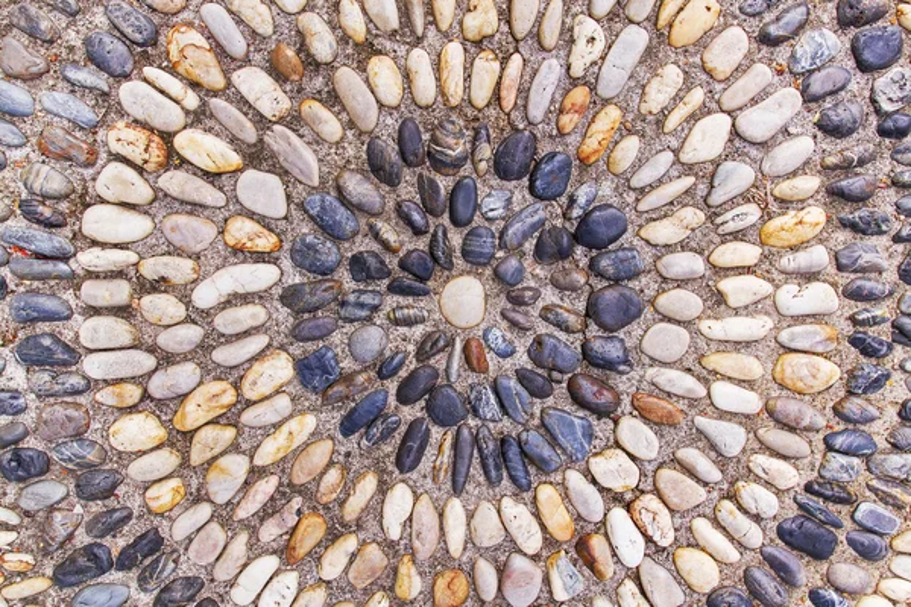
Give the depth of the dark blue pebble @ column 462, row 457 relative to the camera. 61.2 centimeters
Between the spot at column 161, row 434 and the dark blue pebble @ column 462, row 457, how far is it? 20.6 centimeters
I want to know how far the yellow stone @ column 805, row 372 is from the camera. 60.8 centimeters
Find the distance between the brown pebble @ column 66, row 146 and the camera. 57.5 centimeters
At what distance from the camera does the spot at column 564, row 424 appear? 61.4 centimeters
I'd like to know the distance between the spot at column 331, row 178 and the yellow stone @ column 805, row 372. 35.3 centimeters
